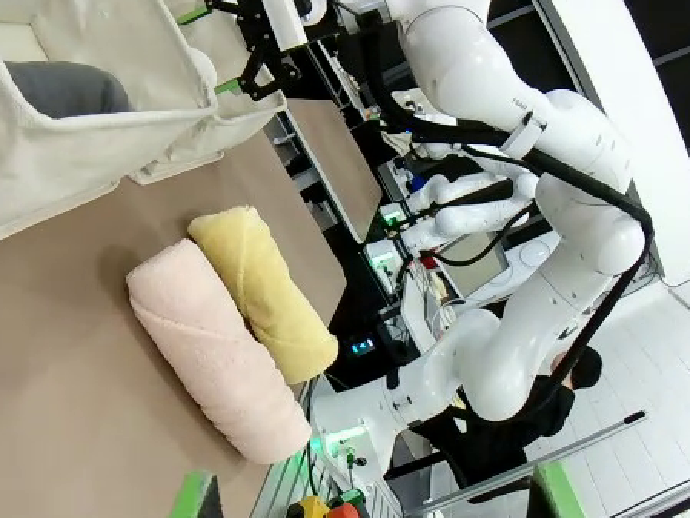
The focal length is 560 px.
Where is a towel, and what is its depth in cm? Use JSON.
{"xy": [182, 303], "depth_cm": 43.4}
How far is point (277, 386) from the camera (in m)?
0.49
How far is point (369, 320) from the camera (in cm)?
224.0
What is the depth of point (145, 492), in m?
0.38
